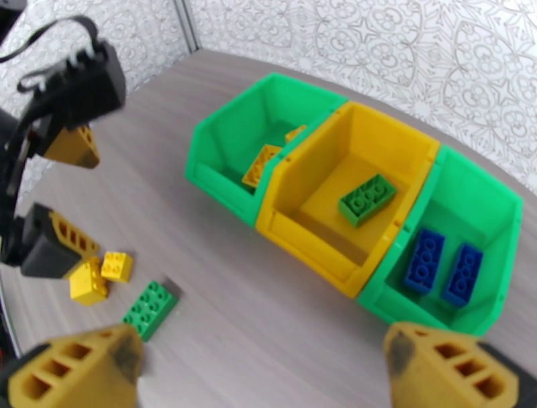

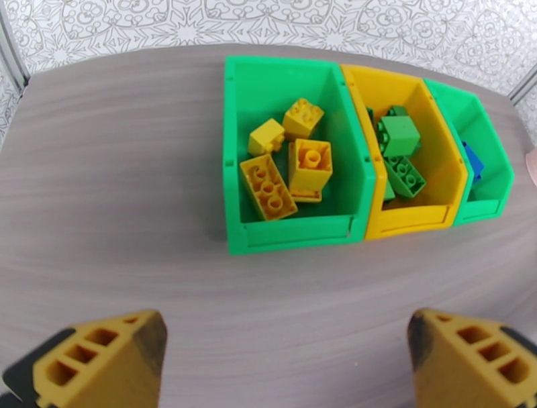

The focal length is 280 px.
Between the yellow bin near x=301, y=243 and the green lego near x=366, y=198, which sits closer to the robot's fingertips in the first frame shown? yellow bin
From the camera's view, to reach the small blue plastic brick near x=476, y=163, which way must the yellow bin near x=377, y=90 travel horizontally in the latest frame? right
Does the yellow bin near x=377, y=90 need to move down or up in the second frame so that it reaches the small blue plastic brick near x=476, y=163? down
